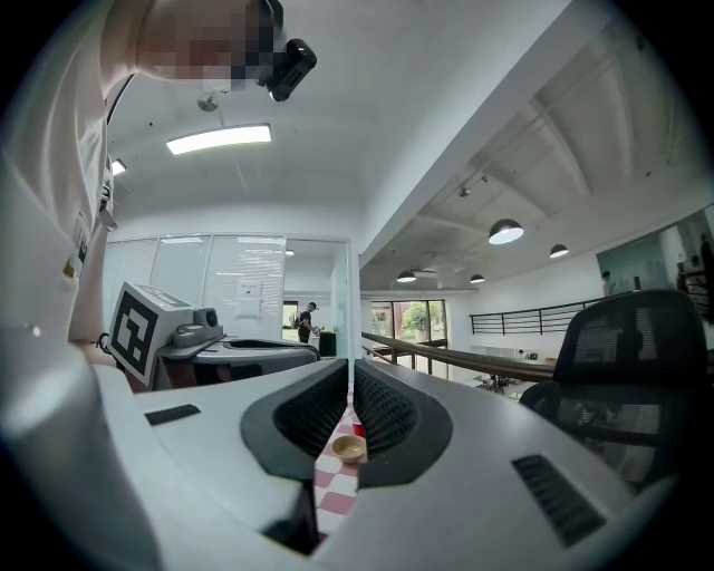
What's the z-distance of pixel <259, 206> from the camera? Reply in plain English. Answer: I'd say 7.1ft.
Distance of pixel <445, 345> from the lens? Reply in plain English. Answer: 19.4ft, roughly.
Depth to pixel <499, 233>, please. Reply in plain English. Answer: Somewhere near 5.7ft.
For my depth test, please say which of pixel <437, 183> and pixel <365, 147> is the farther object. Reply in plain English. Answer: Pixel <365, 147> is the more distant one.
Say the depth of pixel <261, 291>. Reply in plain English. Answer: It's about 6.6ft away.
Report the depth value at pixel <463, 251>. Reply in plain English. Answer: 16.3ft from the camera.
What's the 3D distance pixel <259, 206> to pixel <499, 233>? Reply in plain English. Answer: About 10.8ft.
